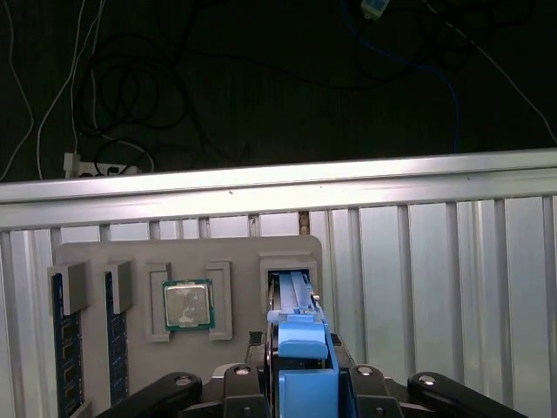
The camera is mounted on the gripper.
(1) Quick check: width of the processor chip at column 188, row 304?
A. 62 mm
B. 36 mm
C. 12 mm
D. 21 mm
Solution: B.
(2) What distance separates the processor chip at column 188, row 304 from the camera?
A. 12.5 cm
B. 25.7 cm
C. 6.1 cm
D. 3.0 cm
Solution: B.
